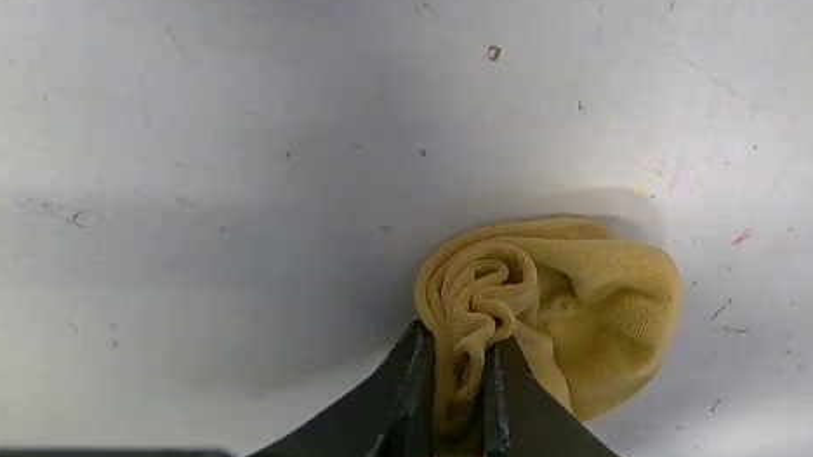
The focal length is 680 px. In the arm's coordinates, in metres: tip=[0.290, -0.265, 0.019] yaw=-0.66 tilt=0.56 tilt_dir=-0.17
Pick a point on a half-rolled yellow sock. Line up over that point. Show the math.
Half-rolled yellow sock: pixel (586, 298)
Spot straight below the gripper: (443, 309)
Gap right in the image ~ 0.028 m
Gap up in the image ~ 0.004 m
Image right, in the arm's axes = (cos(yaw), sin(yaw)) = (cos(-0.66), sin(-0.66)) = (0.790, -0.613)
Image up, in the arm's axes = (-sin(yaw), cos(yaw)) = (0.613, 0.790)
Move = gap right * image right + gap up * image up = 0.028 * (0.790, -0.613) + 0.004 * (0.613, 0.790) = (0.025, -0.014) m
Target = tip + move = (0.290, -0.265) + (0.025, -0.014) = (0.315, -0.279) m
Length of the move = sqrt(0.025**2 + (-0.014)**2) = 0.029 m
Already lined up (within 0.02 m)? 0.029 >= 0.02, so no
